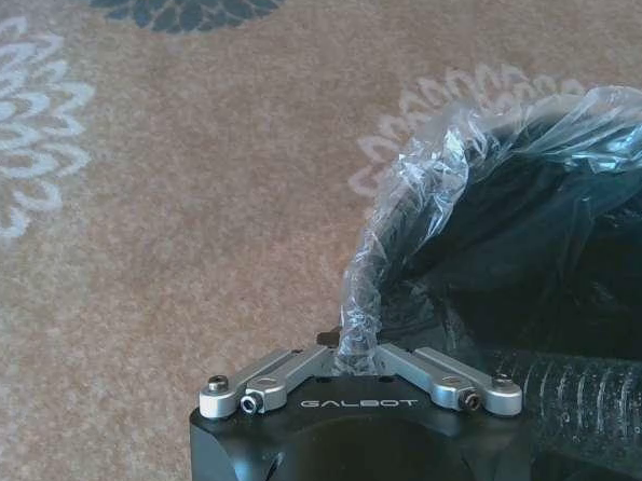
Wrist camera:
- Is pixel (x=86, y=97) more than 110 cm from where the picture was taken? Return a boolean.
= False
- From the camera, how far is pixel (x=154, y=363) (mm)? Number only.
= 398
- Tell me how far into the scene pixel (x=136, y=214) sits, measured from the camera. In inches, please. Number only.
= 18.0
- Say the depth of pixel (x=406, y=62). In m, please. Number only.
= 0.584
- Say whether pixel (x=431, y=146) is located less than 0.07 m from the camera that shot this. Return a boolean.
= False
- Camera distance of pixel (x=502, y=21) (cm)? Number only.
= 63.7
